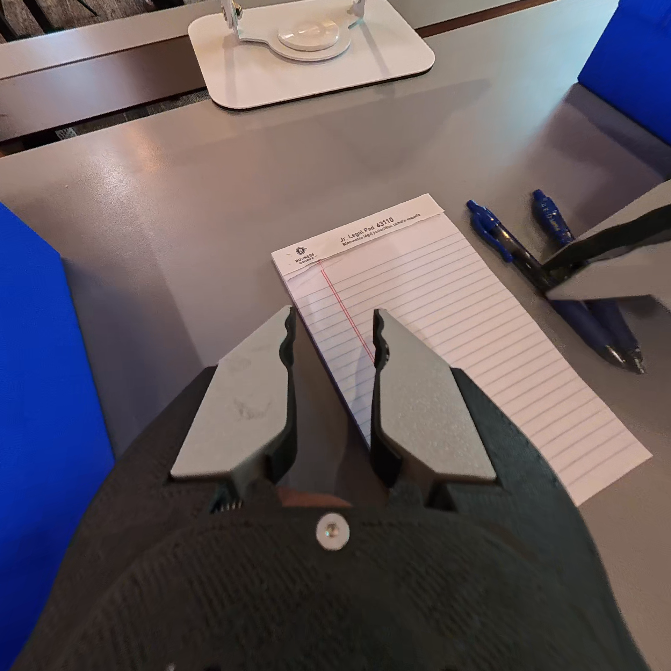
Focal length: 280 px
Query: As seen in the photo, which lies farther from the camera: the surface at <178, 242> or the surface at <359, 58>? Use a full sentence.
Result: From the camera's viewpoint, the farther of the surface at <178, 242> and the surface at <359, 58> is the surface at <359, 58>.
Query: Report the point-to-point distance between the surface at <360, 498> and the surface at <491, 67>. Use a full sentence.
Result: The 3D distance between the surface at <360, 498> and the surface at <491, 67> comes to 407 mm.
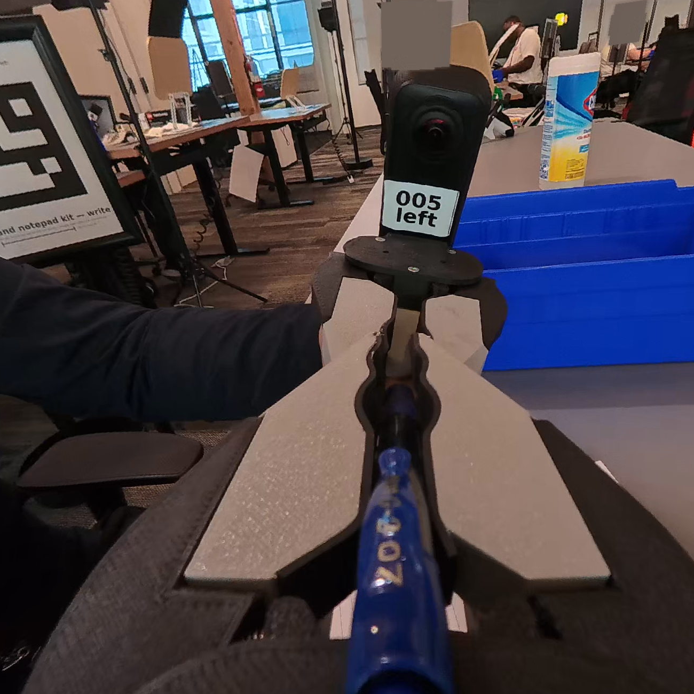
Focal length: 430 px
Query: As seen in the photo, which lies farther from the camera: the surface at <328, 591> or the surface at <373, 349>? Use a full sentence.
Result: From the camera's viewpoint, the farther of the surface at <328, 591> and the surface at <373, 349> is the surface at <373, 349>.
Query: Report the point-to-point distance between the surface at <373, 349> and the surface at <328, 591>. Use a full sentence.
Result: The 3D distance between the surface at <373, 349> and the surface at <328, 591> comes to 66 mm.
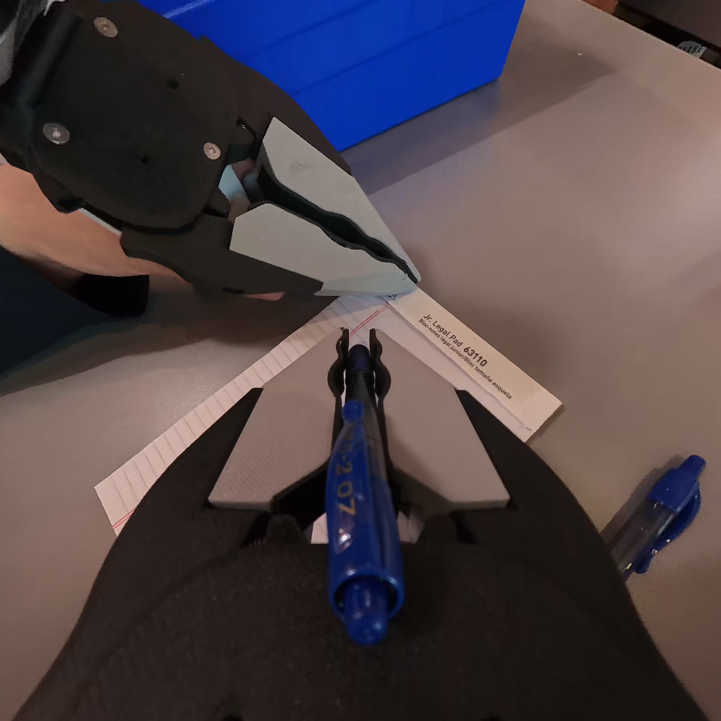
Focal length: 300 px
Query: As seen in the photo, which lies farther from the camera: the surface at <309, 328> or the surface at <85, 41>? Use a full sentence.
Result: From the camera's viewpoint, the farther of the surface at <309, 328> and the surface at <85, 41> is the surface at <309, 328>.
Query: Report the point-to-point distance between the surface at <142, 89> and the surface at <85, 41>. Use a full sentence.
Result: The 3D distance between the surface at <142, 89> and the surface at <85, 41> comes to 17 mm.
